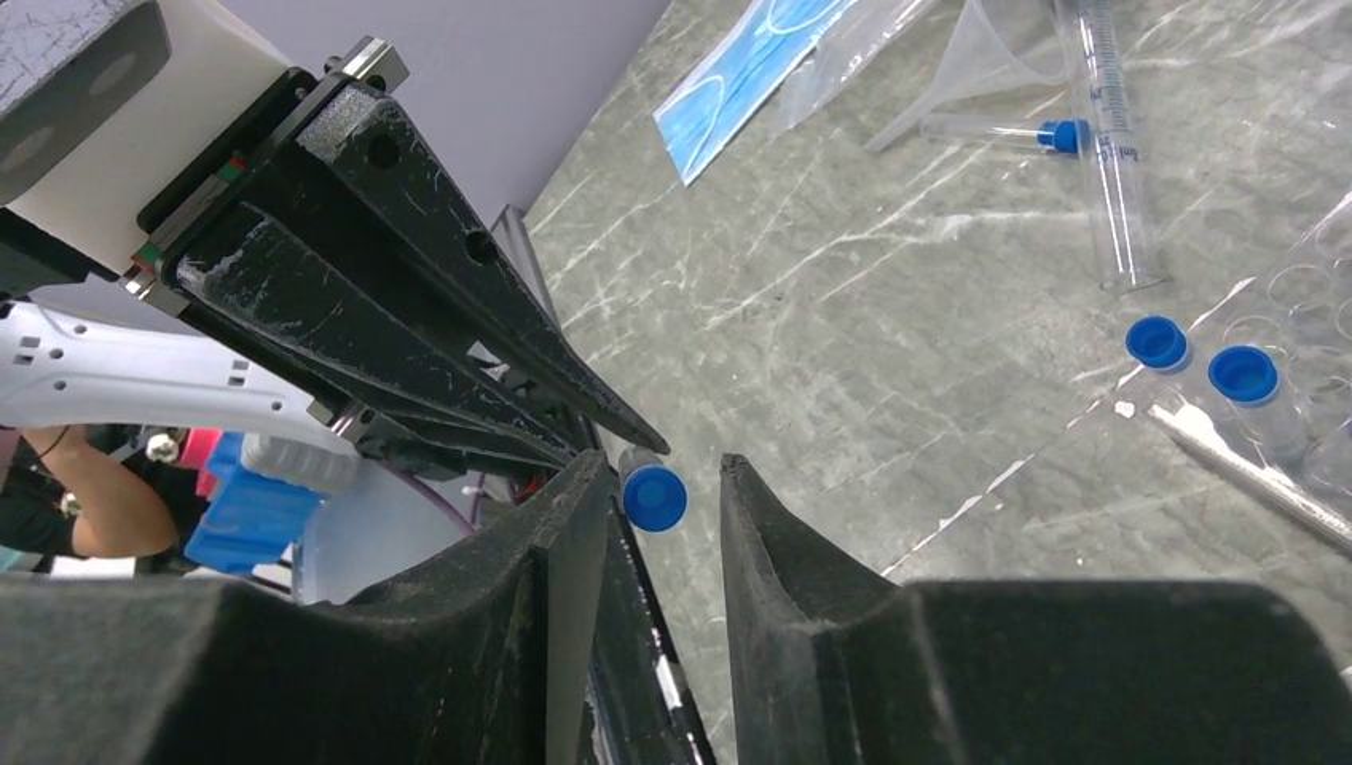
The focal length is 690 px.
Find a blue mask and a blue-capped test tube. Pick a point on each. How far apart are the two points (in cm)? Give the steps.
Blue mask: pixel (772, 39), depth ≈ 48.1 cm
Blue-capped test tube: pixel (649, 482), depth ≈ 13.9 cm
Gap across the image ≈ 26.6 cm
Depth gap = 48.1 − 13.9 = 34.2 cm
Total distance = √(gap across the image² + depth gap²) = √(26.6² + 34.2²) = 43.3 cm
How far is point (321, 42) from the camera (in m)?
0.552
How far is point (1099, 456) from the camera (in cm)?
26.4
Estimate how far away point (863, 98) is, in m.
0.405
